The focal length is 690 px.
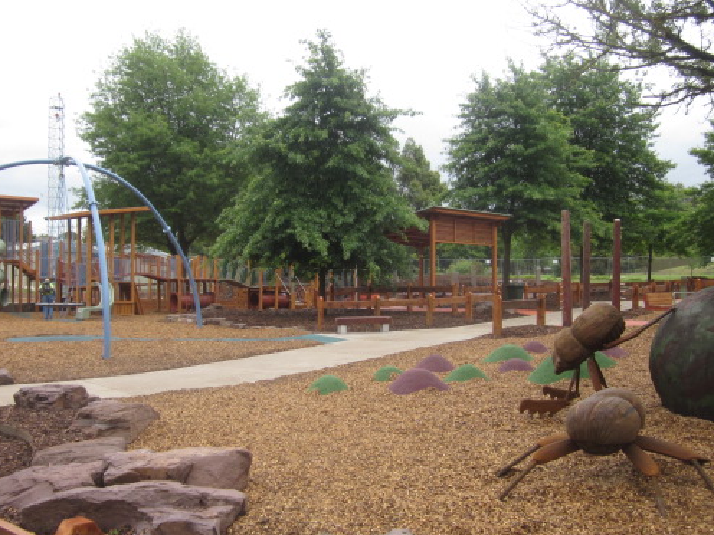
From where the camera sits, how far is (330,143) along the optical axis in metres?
18.4

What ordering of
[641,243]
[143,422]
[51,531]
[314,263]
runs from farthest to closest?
[641,243] → [314,263] → [143,422] → [51,531]

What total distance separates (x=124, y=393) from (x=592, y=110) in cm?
2397

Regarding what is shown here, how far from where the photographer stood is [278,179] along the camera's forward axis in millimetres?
18152

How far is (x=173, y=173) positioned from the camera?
2879 cm

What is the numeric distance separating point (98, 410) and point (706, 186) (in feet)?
97.4

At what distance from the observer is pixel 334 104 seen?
60.4 feet

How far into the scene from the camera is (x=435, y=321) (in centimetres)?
1842

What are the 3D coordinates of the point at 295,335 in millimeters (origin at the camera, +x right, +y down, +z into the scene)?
(-1353, 1509, 15203)

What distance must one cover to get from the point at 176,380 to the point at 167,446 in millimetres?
3716

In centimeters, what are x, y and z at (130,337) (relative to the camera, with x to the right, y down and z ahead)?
(-494, 152, 1484)

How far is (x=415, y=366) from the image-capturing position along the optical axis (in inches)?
374

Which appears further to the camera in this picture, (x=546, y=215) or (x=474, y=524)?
(x=546, y=215)

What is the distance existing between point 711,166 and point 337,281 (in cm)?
1634

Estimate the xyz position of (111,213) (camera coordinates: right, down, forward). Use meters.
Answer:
(-7.97, -1.75, 22.19)

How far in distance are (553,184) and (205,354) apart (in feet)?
57.7

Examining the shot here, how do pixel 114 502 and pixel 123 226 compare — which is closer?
pixel 114 502

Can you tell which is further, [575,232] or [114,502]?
[575,232]

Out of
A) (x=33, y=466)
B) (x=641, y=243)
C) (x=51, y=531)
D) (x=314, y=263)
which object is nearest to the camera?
(x=51, y=531)

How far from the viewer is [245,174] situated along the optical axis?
29980 millimetres

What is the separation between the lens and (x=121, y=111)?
2977 centimetres

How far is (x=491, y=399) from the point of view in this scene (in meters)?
6.64

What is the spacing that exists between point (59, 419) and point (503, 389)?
433 centimetres
